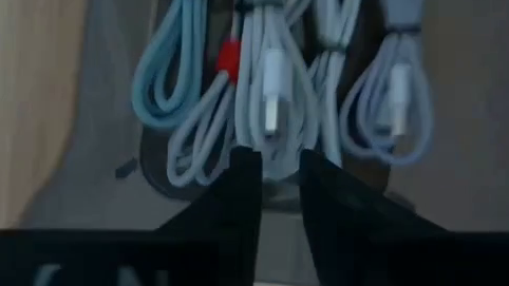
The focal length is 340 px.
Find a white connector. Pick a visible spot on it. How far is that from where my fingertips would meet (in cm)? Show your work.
Where the fingertips would meet: at (286, 168), depth ≈ 11.0 cm
White connector: at (398, 75), depth ≈ 14.7 cm
Ahead = object depth - fingertip depth = 14.7 - 11.0 = 3.7 cm
Right of the fingertips ≈ 5.2 cm
Down from the fingertips ≈ -3.4 cm
Total distance = sqrt(ahead^2 + right^2 + down^2) = sqrt(3.7^2 + 5.2^2 + (-3.4)^2) = 7.2 cm
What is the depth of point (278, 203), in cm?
16.4
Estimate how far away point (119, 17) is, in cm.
16.0
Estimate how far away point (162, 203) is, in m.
0.165
